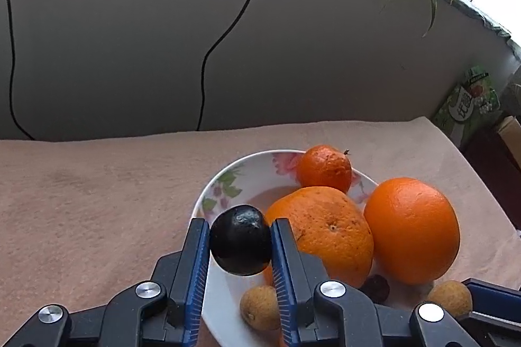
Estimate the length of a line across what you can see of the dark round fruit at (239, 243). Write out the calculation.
Actual size ≈ 2.7 cm
Endpoints: (236, 205), (243, 275)
Apparent size = √((243 − 236)² + (275 − 205)²) = 70 px
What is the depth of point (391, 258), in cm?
17.7
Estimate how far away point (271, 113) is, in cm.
51.3
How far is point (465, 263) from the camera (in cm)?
25.4
